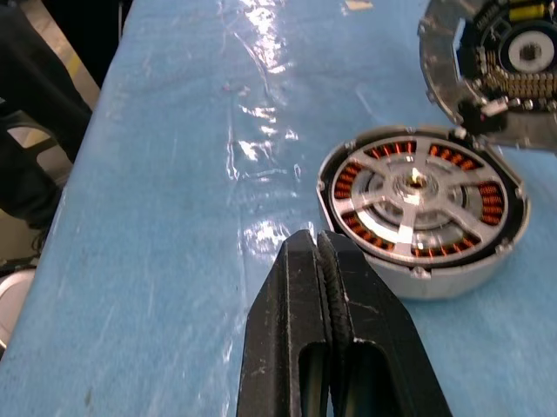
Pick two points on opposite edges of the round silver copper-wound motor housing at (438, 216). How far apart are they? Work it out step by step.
True size ~ 8.7 cm
Edges: (359, 136), (493, 272)
Size in the image = sqrt((493 - 359)**2 + (272 - 136)**2) = 191 px
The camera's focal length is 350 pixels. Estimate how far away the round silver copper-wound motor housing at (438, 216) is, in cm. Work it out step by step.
Depth = focal length * true size / size in the image = 350 * 8.7 / 191 = 15.9 cm
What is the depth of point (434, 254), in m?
0.138
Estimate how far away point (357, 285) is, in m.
0.070
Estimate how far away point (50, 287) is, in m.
0.201
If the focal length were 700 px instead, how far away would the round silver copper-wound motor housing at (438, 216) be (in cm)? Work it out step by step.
Depth = focal length * true size / size in the image = 700 * 8.7 / 191 = 31.9 cm
